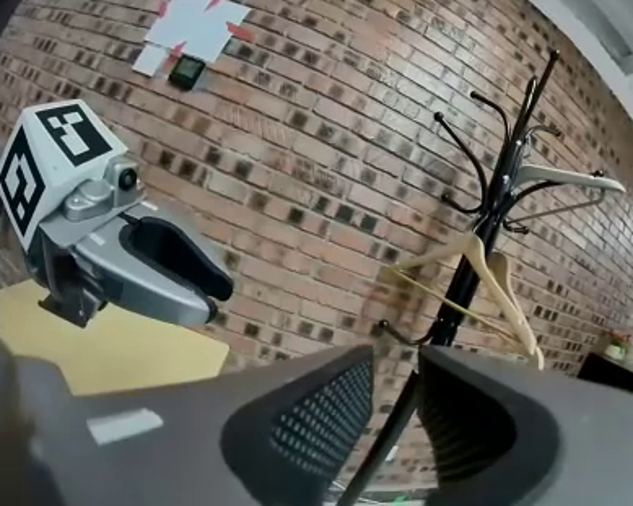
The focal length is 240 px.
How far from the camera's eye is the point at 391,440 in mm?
506

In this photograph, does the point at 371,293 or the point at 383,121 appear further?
the point at 371,293

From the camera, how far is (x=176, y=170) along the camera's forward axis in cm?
63.3

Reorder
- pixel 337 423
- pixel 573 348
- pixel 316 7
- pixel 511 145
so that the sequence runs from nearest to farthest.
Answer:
pixel 337 423, pixel 511 145, pixel 316 7, pixel 573 348

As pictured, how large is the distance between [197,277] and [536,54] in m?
1.259

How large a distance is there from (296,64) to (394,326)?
0.812 metres

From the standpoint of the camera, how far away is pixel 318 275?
692 mm

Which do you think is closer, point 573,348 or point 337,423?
point 337,423

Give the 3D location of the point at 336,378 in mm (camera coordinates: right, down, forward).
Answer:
(5, 44, 84)

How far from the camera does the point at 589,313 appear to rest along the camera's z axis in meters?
0.743

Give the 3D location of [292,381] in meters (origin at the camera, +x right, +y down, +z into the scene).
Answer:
(-0.010, 0.043, 0.082)

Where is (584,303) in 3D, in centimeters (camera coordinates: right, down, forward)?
(124.3, 29.3, 72.9)

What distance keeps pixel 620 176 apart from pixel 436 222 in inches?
48.28

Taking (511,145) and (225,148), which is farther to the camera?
(225,148)

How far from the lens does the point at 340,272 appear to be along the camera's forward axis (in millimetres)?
691

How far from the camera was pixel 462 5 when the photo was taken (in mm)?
508

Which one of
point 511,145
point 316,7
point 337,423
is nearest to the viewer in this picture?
point 337,423

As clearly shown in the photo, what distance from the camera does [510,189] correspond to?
15.26 inches

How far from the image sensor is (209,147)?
2.040ft

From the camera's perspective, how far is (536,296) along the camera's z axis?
71.2 cm

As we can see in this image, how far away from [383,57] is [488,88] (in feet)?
1.252

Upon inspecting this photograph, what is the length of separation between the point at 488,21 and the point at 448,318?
1.031 meters

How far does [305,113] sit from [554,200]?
37.41 inches
